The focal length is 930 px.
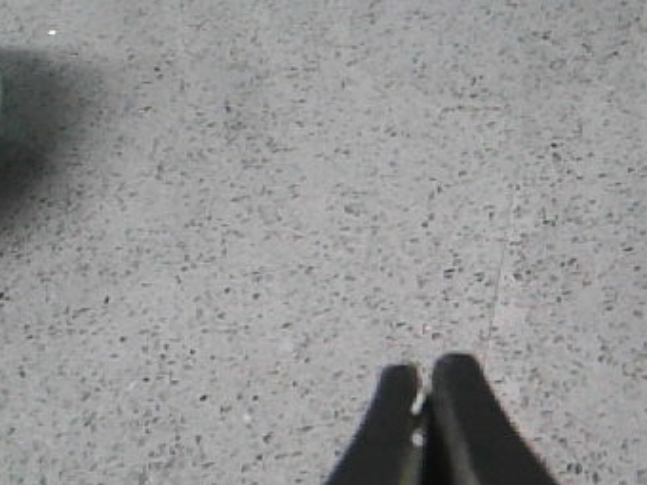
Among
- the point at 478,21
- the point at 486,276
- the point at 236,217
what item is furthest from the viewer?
the point at 478,21

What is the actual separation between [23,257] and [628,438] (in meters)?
0.211

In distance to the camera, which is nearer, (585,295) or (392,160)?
(585,295)

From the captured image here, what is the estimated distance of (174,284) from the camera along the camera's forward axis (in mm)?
319

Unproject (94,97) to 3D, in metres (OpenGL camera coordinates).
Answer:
(-0.093, 0.059, -0.392)

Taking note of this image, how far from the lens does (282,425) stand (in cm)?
27.7

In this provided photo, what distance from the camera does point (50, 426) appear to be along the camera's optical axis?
0.292 metres

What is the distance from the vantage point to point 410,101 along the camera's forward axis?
358mm

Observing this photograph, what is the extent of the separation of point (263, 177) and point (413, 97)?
0.218ft

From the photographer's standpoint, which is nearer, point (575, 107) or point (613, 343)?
point (613, 343)

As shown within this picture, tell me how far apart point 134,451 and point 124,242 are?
82 mm

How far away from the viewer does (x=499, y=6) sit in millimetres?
386

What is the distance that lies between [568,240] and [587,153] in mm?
41

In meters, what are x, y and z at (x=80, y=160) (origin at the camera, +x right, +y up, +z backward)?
(-0.091, 0.032, -0.368)

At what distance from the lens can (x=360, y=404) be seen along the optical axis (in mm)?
277

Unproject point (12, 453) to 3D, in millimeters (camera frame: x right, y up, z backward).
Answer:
(-89, -60, -289)

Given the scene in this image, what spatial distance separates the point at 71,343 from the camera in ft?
1.021

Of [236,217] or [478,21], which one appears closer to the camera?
[236,217]

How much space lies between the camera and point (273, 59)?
38.9 cm

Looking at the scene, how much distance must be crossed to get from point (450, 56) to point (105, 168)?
14.0cm

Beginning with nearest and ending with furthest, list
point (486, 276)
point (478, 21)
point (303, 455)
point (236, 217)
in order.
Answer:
point (303, 455), point (486, 276), point (236, 217), point (478, 21)

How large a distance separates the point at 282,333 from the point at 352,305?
0.024 metres

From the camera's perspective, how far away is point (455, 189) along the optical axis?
323mm
